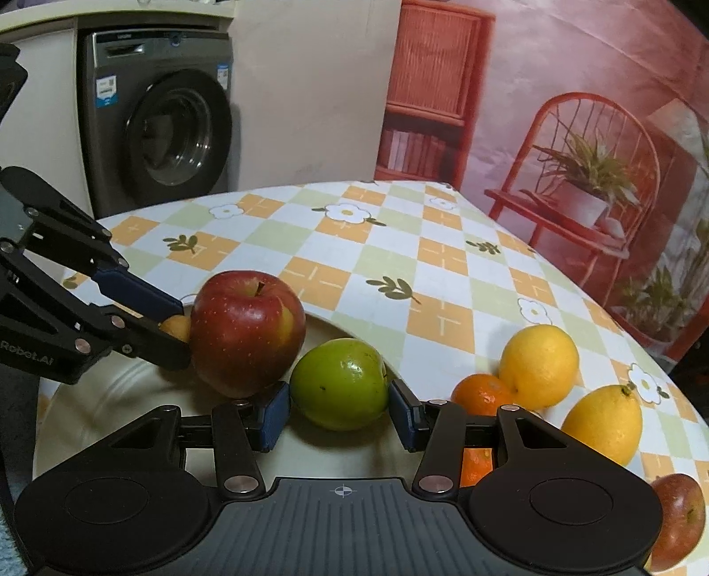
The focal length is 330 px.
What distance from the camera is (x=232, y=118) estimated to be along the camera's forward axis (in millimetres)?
1048

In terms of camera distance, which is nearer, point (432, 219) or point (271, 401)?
point (271, 401)

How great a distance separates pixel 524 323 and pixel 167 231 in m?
0.359

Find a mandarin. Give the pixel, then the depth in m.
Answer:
(481, 394), 0.165 m

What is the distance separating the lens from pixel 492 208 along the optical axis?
0.713m

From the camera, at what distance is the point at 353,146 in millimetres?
997

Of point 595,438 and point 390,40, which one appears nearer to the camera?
point 595,438

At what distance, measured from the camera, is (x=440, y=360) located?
0.721 ft

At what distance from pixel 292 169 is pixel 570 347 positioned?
1136mm

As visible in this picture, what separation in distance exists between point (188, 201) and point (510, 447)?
16.08 inches

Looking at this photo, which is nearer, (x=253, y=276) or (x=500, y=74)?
(x=253, y=276)

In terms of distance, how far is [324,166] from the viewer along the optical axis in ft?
3.526

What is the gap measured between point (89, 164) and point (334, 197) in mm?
718

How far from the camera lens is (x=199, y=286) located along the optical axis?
24.5cm

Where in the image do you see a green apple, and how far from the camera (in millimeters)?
[340, 384], 130 millimeters

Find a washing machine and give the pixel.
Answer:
(164,128)

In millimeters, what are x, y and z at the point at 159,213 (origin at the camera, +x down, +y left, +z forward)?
(-114, 211, 335)

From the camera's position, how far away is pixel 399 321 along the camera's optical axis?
24.5cm

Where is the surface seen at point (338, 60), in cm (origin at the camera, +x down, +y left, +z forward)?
(-79.8, 0.5, 83.7)

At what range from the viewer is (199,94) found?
2.682 ft
